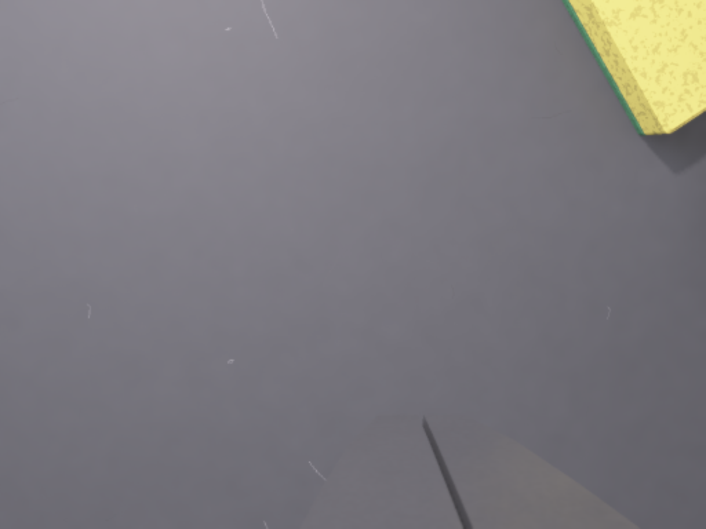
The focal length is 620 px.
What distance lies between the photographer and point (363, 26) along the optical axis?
32.2cm

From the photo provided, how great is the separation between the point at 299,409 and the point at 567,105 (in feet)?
0.736

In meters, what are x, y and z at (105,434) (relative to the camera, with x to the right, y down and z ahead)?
(-0.140, 0.096, 0.350)

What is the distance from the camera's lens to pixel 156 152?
32.7 cm

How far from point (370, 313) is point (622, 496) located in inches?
7.54

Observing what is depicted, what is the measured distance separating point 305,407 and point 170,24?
218 mm

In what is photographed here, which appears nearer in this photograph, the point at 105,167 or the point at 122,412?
the point at 105,167

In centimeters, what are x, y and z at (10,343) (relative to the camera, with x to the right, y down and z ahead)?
(-18.8, 4.3, 33.9)

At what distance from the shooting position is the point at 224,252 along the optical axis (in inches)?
13.28

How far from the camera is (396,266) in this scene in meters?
0.343

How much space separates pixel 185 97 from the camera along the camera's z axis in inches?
12.73

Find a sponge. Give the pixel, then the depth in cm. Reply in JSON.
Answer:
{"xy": [648, 57], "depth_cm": 30.3}

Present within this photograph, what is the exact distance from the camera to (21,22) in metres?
0.314

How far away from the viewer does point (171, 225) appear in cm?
33.4

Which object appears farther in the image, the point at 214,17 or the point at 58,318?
the point at 58,318

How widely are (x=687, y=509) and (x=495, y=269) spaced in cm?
19.4

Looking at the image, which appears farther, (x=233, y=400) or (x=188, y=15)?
(x=233, y=400)

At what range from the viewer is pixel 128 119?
0.324 metres
